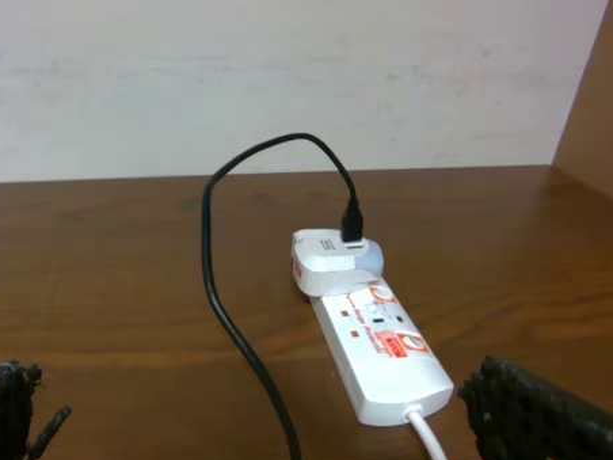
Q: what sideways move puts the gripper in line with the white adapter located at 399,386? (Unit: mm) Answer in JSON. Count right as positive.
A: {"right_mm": 98}
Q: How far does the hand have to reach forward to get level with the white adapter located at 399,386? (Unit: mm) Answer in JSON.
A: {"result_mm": 143}
